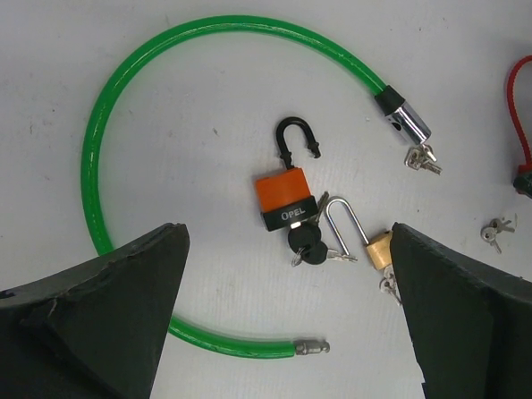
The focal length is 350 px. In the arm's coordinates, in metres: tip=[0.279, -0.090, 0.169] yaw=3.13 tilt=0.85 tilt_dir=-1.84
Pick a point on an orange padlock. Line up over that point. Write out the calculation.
Orange padlock: at (284, 198)
Spot straight below the gripper: (239, 198)
Gap right in the picture ≈ 0.033 m
Gap up in the picture ≈ 0.001 m
Picture right, in the arm's axes = (cos(yaw), sin(yaw)) = (cos(3.13), sin(3.13)) = (-1.000, 0.012)
Picture up, in the arm's axes = (-sin(yaw), cos(yaw)) = (-0.012, -1.000)
Move = gap right * picture right + gap up * picture up = 0.033 * (-1.000, 0.012) + 0.001 * (-0.012, -1.000) = (-0.033, -0.001) m
New position = tip + move = (0.279, -0.090) + (-0.033, -0.001) = (0.246, -0.091) m
Length of the move = sqrt((-0.033)^2 + (-0.001)^2) = 0.033 m
Lined up before moving (within 0.02 m)? 0.033 >= 0.02, so no
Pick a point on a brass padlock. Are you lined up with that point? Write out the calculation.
Brass padlock: at (380, 249)
Spot straight below the gripper: (239, 198)
Gap right in the picture ≈ 0.125 m
Gap up in the picture ≈ -0.049 m
Picture right, in the arm's axes = (cos(yaw), sin(yaw)) = (cos(3.13), sin(3.13)) = (-1.000, 0.012)
Picture up, in the arm's axes = (-sin(yaw), cos(yaw)) = (-0.012, -1.000)
Move = gap right * picture right + gap up * picture up = 0.125 * (-1.000, 0.012) + (-0.049) * (-0.012, -1.000) = (-0.124, 0.051) m
New position = tip + move = (0.279, -0.090) + (-0.124, 0.051) = (0.155, -0.039) m
Length of the move = sqrt((-0.124)^2 + 0.051^2) = 0.134 m
Lined up (within 0.02 m)? 0.134 >= 0.02, so no
